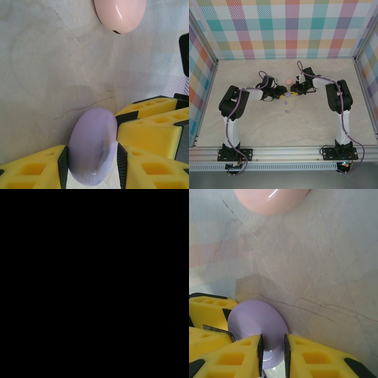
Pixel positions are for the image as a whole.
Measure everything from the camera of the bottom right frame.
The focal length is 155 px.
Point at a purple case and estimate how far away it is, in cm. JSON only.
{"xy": [256, 321], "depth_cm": 10.0}
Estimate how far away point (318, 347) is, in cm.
7.1
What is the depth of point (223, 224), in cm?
13.1
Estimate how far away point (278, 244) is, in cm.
8.9
